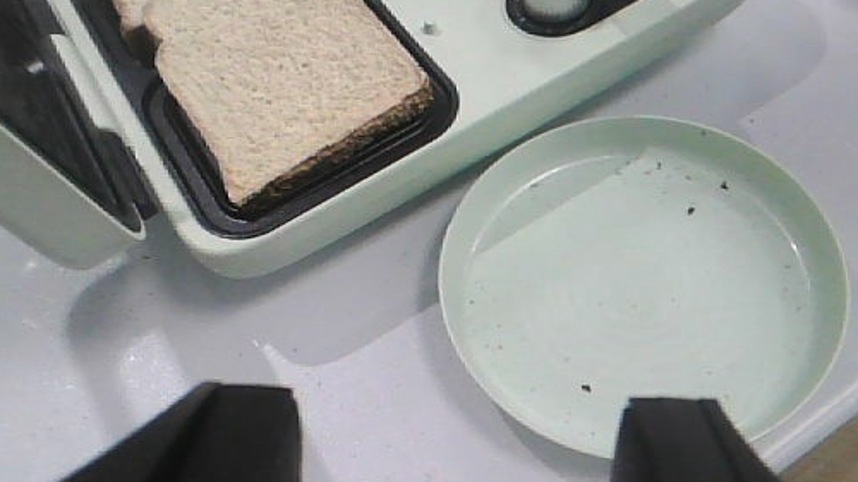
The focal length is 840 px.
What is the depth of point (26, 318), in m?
0.437
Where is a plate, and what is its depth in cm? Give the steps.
Position in the image: (635, 254)
Edges: (443, 307), (842, 259)
Size in pixels = sqrt((842 - 443)^2 + (307 - 259)^2) = 402 px
Actual size: about 18.6 cm
Distance from the camera = focal length * actual size / size in pixels = 840 * 18.6 / 402 = 38.9 cm
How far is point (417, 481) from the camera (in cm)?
37.5
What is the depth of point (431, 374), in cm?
40.0
